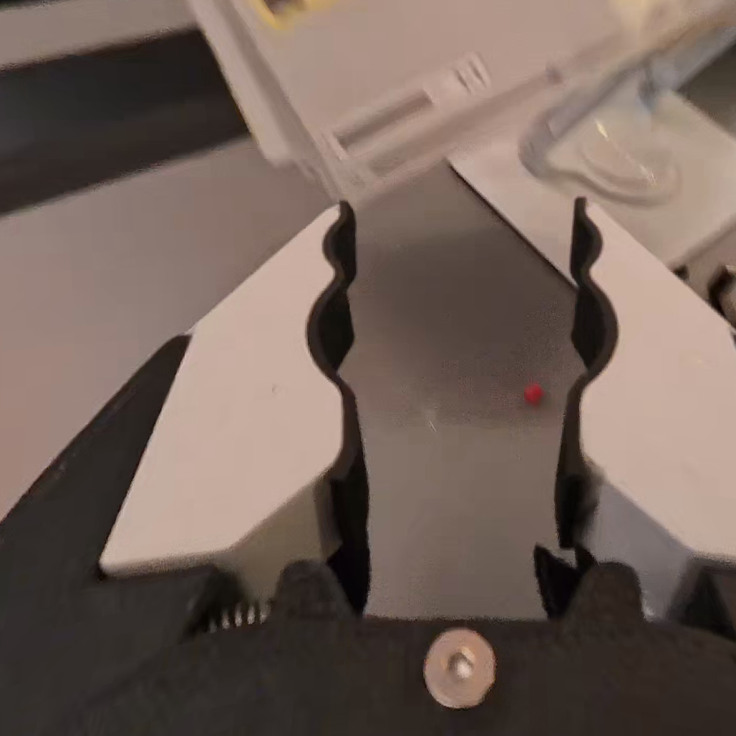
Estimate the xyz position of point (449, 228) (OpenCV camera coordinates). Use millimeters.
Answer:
(51, -85, 336)

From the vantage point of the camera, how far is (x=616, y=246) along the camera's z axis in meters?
0.105

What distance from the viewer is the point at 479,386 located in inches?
11.41

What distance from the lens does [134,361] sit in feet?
0.942

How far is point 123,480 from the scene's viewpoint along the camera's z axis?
0.257 ft

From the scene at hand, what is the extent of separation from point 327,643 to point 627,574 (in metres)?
0.030

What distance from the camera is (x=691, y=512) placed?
0.064 metres

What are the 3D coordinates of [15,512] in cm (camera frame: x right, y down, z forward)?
(-3.9, 1.5, 7.7)

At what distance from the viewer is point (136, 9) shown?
411mm

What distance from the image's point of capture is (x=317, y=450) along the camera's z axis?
0.078m

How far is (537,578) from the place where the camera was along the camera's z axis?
0.822 feet

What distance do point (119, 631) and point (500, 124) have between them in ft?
0.534

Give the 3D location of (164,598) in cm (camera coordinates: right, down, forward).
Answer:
(-1.9, 2.2, 6.7)

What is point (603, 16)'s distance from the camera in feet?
0.528
